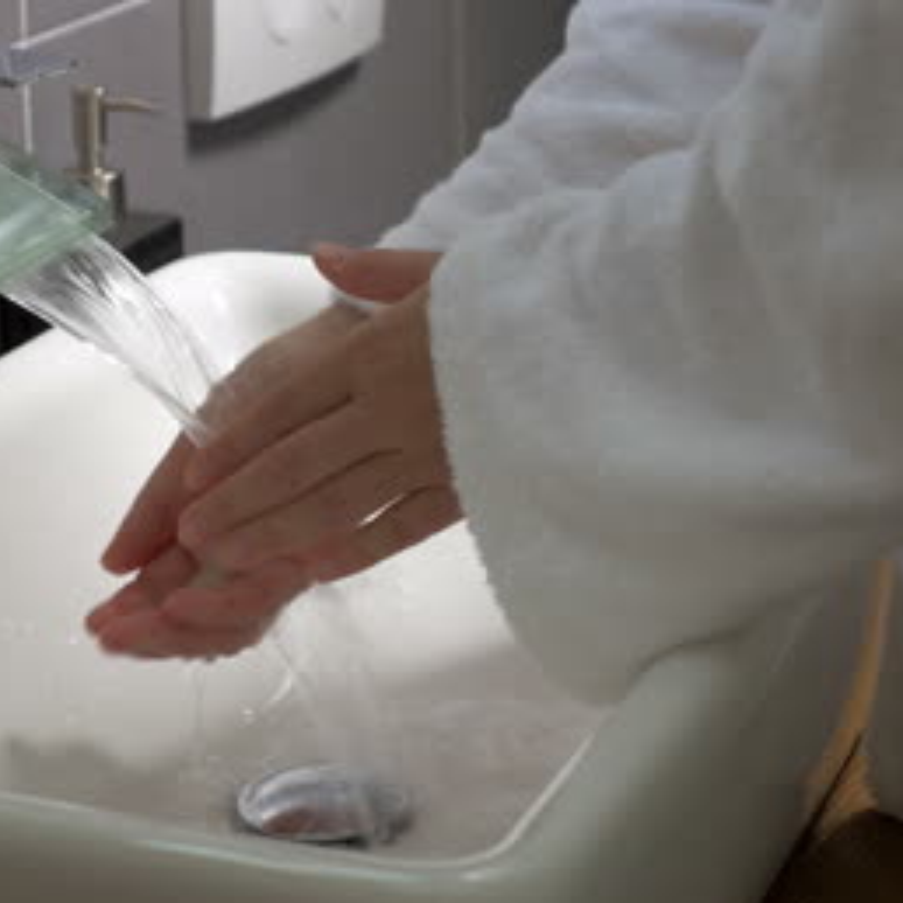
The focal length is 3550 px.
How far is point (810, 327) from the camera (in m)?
1.230
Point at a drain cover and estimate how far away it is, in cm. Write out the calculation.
Location: (323, 806)
Edges: (236, 803), (411, 810)
Apparent span = √((411 − 236)² + (810 − 803)²) = 175 px
True span ≈ 7.2 cm
Depth = focal length × true span ÷ apparent span = 3550 × 7.2 ÷ 175 = 146.1 cm
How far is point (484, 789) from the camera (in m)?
1.475
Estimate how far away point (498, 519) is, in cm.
129.4
